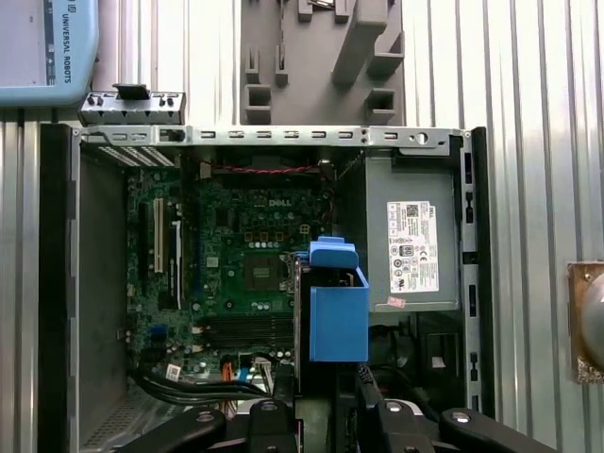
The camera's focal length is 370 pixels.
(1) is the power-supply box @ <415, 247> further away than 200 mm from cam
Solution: Yes
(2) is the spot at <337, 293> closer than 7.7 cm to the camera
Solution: No
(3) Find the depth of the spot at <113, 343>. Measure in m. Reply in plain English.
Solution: Looking through the camera, the spot at <113, 343> is about 0.403 m away.
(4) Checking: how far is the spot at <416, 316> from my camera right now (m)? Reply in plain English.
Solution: The spot at <416, 316> lies at roughly 0.466 m from the camera.
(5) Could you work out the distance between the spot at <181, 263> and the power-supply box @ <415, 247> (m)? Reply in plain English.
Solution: A straight line from the spot at <181, 263> to the power-supply box @ <415, 247> would be 0.224 m long.
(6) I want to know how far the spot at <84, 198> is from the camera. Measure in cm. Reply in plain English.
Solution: From where the picture was taken, the spot at <84, 198> is about 32.3 cm away.
